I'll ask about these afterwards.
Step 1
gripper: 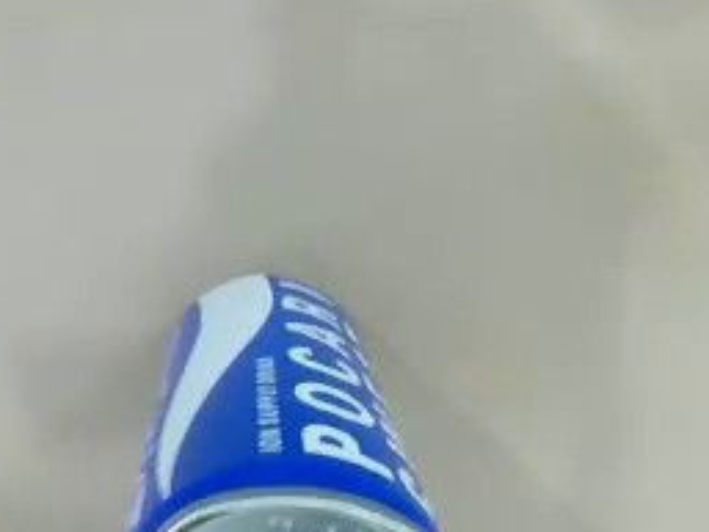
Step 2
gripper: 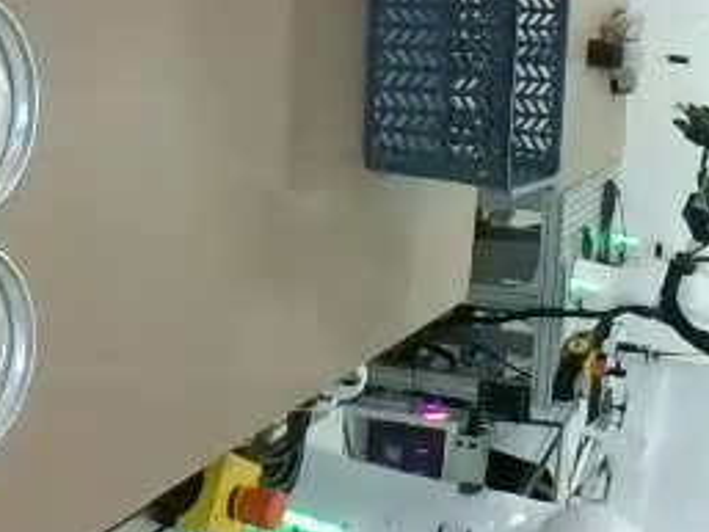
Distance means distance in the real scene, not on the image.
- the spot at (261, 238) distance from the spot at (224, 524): 29.9 centimetres
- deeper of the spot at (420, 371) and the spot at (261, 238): The spot at (420, 371)
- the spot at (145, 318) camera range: 56.0 centimetres
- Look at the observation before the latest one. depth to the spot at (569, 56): 25.1 centimetres
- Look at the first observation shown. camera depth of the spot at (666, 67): 25.4 centimetres
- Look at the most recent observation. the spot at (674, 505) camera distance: 288.7 centimetres
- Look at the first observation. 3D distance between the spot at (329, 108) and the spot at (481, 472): 10.8 centimetres
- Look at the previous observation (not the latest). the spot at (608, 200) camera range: 26.0 centimetres
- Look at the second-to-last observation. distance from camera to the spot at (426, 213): 25.6 centimetres
